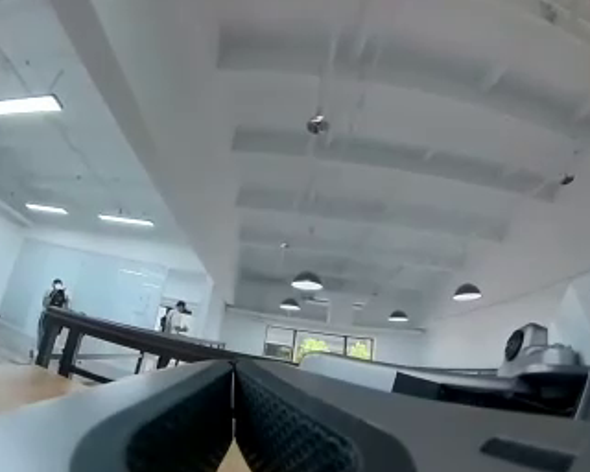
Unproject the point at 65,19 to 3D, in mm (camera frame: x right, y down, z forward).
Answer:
(-925, -948, 727)

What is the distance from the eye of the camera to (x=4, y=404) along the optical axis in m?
0.392

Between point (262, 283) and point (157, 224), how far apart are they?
3.038 meters

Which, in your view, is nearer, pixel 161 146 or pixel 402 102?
pixel 161 146

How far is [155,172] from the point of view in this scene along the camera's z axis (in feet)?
6.367

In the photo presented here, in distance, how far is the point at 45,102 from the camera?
1.868m

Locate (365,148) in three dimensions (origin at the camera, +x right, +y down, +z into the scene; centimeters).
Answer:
(101.6, -120.9, 383.3)

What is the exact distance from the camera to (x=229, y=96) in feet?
9.977

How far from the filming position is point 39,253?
489.6 cm

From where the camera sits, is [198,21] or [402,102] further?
[402,102]

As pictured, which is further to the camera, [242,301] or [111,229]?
[242,301]

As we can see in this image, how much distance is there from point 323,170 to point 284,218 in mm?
1447

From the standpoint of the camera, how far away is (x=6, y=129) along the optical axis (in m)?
3.001

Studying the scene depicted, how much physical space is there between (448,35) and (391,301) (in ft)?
21.794

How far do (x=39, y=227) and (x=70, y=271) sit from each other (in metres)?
1.780

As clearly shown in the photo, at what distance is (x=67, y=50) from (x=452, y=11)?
3.957 m

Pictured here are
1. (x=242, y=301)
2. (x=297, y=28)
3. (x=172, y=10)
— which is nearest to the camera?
(x=172, y=10)

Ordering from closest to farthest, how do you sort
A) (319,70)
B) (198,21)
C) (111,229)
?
(198,21) < (319,70) < (111,229)

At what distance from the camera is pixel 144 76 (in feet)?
4.181

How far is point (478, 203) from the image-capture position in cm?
482.2

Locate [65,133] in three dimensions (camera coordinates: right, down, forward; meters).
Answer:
(-3.601, -1.674, 3.305)

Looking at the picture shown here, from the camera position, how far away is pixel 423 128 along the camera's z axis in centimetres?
337.5

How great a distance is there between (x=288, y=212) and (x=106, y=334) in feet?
14.036
